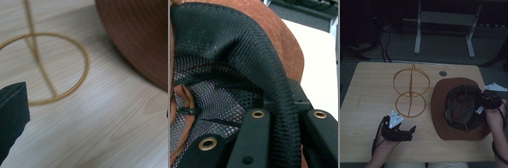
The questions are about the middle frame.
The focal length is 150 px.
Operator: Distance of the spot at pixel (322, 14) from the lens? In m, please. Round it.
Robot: 1.7
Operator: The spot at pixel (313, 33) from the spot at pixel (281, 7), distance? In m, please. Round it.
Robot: 1.5
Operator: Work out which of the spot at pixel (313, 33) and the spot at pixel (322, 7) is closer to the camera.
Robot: spot at pixel (313, 33)
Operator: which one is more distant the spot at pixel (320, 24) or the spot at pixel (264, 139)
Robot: spot at pixel (320, 24)
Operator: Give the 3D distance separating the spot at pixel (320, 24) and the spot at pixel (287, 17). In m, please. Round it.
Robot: 0.4
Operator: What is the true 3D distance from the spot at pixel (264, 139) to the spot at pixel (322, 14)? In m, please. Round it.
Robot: 2.0
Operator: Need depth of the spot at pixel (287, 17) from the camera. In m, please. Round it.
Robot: 1.5
